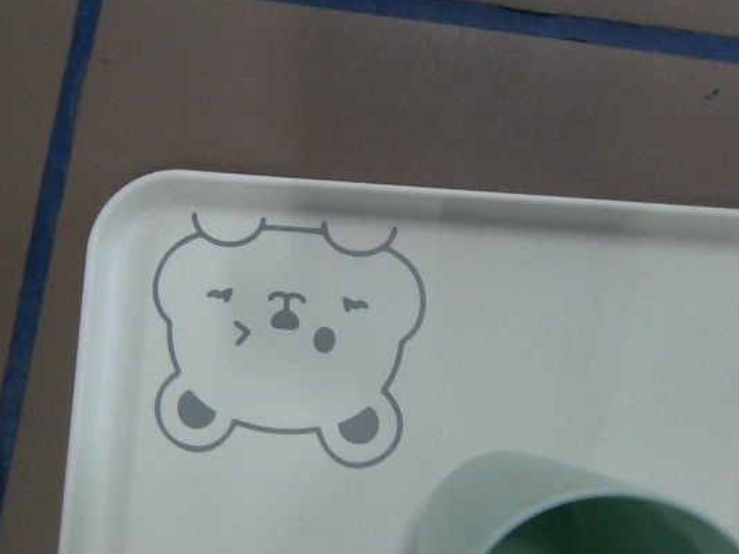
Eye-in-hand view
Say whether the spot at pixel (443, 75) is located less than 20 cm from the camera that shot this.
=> no
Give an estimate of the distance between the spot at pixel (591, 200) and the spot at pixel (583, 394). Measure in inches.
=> approx. 3 in
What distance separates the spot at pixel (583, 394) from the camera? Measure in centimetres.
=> approx. 23 cm
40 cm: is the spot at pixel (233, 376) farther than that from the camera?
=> no
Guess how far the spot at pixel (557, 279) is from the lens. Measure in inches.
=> approx. 9 in
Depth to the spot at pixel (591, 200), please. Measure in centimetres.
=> approx. 23 cm
